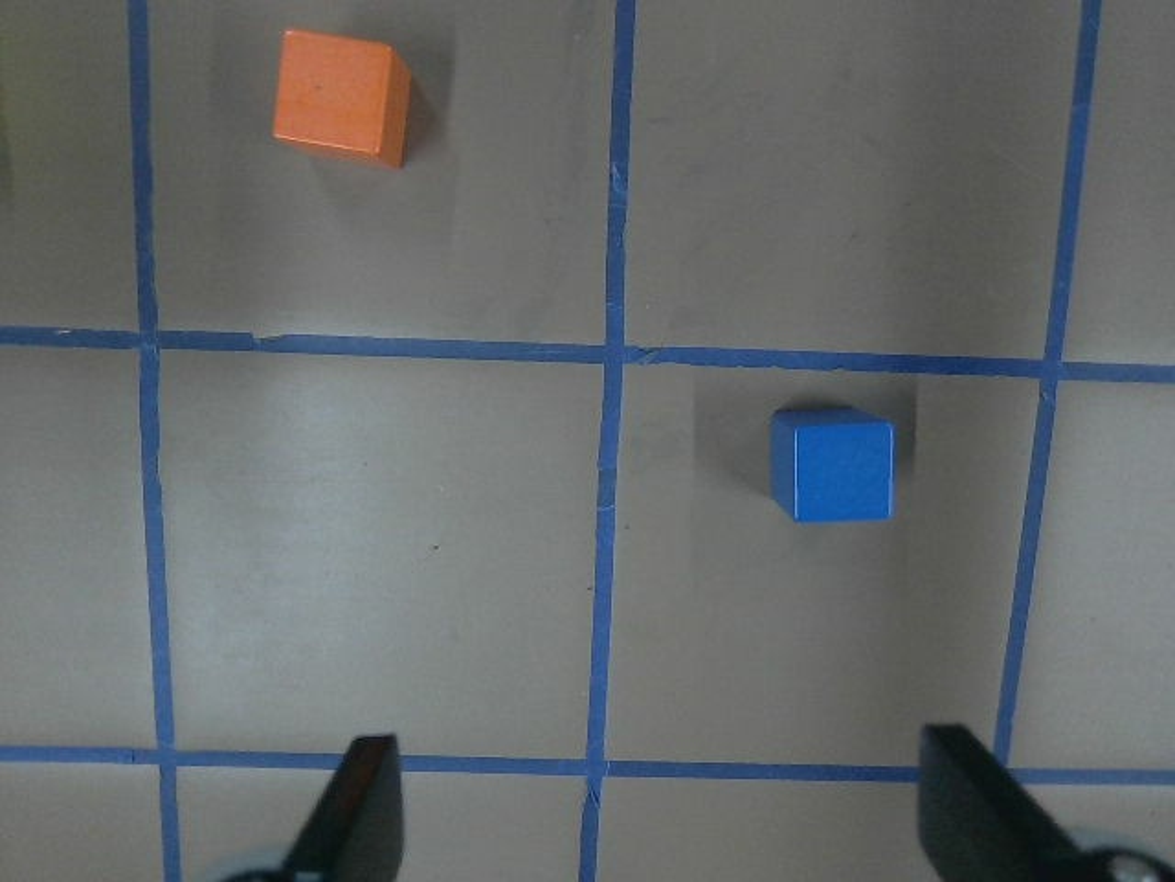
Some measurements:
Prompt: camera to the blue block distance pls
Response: 16 inches

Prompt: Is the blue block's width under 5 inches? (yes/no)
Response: Yes

